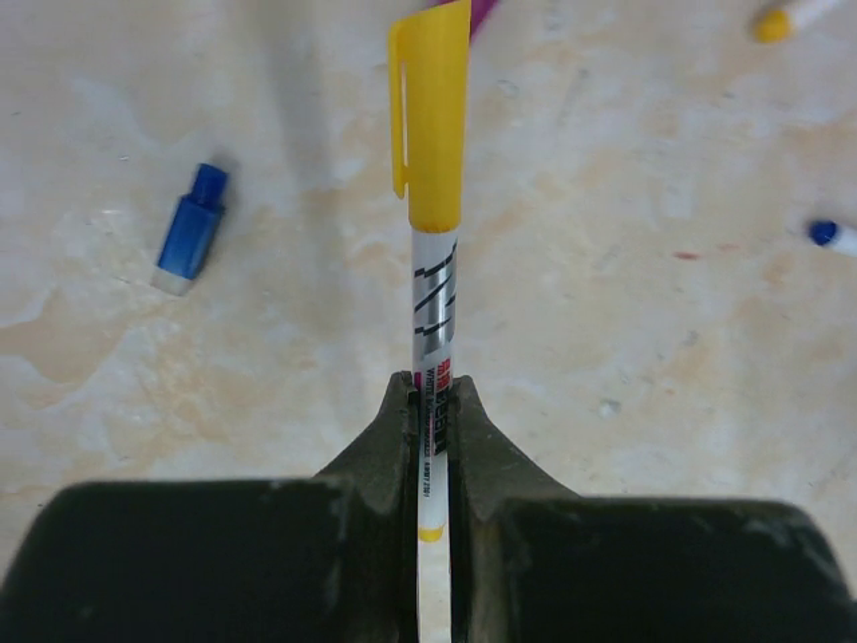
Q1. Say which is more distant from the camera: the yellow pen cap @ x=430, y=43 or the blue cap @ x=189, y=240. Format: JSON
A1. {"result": "blue cap"}

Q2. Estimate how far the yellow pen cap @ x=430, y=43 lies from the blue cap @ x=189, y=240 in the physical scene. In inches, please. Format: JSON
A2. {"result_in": 4}

